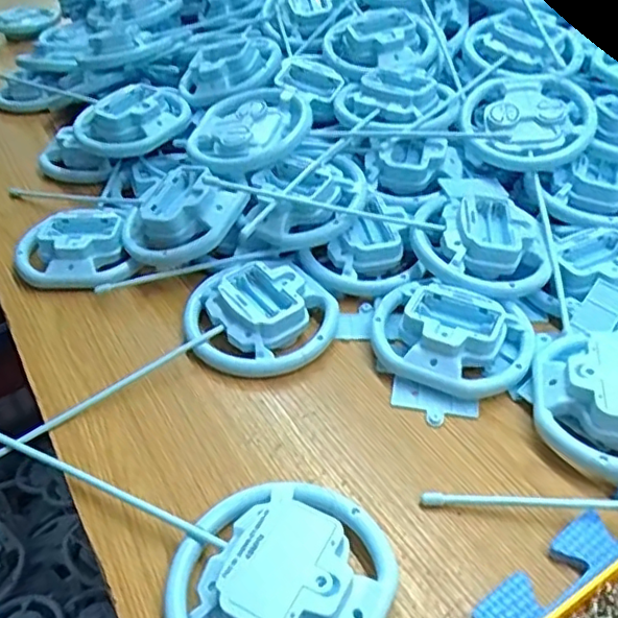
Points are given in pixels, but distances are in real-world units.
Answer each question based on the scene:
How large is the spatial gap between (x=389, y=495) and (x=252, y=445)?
83mm

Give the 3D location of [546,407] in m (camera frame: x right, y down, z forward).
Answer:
(0.138, 0.057, 0.357)

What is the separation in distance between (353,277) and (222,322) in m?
0.107

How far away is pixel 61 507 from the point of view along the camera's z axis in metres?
0.927

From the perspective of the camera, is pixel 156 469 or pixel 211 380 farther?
pixel 211 380

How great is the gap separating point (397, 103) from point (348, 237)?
0.150 metres

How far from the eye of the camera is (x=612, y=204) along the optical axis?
49.5 cm

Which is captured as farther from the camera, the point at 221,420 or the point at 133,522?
the point at 221,420

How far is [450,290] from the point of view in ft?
1.373

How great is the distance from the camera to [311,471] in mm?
345

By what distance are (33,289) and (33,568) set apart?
49.3 centimetres

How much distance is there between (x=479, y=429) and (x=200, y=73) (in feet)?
1.507

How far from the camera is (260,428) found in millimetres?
367

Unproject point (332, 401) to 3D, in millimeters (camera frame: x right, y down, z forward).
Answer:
(15, 58, 385)

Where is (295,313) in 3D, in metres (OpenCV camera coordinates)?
(-0.009, 0.003, 0.415)

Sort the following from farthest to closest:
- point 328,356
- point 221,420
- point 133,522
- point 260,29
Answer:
point 260,29 > point 328,356 > point 221,420 > point 133,522

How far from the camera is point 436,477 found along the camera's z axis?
342mm

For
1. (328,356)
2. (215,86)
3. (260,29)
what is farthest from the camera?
(260,29)

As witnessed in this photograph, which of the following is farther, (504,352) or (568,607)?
(504,352)

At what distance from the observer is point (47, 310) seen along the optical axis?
46.7 centimetres

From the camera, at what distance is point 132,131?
599 mm

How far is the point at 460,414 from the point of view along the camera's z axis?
37.5 cm

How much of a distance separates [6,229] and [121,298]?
0.251m
